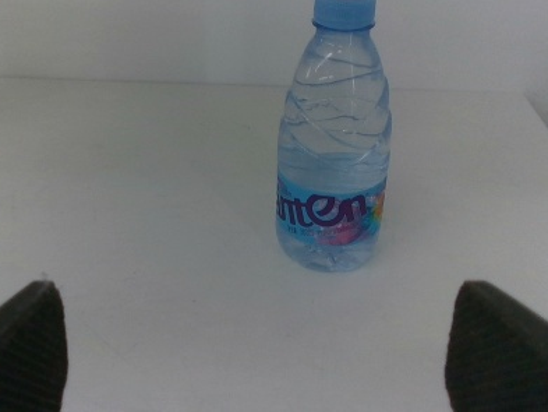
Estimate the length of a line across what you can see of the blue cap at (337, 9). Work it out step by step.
Actual size ≈ 3.0 cm
Edge pixels: (314, 9), (374, 9)
Apparent size = 374 − 314 = 60 px
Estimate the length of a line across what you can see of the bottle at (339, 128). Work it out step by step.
Actual size ≈ 6.1 cm
Edge pixels: (280, 126), (390, 131)
Apparent size = √((390 − 280)² + (131 − 126)²) = 110 px
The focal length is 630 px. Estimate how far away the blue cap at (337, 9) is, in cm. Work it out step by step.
Depth = focal length × actual size / apparent size = 630 × 3.0 / 60 = 31.5 cm
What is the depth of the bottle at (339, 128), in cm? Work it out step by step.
Depth = focal length × actual size / apparent size = 630 × 6.1 / 110 = 34.9 cm
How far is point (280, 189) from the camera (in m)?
0.378
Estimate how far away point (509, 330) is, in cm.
9.5
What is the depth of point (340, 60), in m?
0.327
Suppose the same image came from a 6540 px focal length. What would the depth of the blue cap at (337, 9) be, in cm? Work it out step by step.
Depth = focal length × actual size / apparent size = 6540 × 3.0 / 60 = 327.0 cm
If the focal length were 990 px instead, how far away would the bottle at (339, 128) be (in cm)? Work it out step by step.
Depth = focal length × actual size / apparent size = 990 × 6.1 / 110 = 54.9 cm
